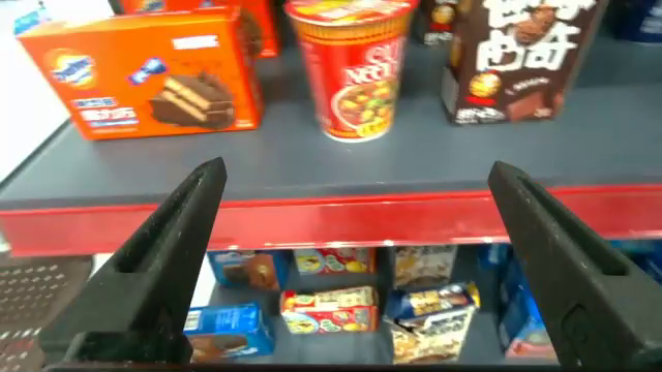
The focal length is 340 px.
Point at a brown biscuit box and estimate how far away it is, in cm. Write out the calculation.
Pixel: (518, 52)
Endpoints: (450, 62), (582, 62)
Size in the image = 582 - 450 = 132 px
True size ≈ 9.7 cm
Distance from the camera = focal length * true size / size in the image = 340 * 9.7 / 132 = 25.0 cm
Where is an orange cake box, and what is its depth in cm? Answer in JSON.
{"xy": [145, 71], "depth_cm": 27.6}
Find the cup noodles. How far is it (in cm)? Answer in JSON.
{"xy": [352, 67], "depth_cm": 23.4}
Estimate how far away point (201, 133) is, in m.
0.318
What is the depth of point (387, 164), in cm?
26.5
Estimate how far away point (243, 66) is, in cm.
27.5
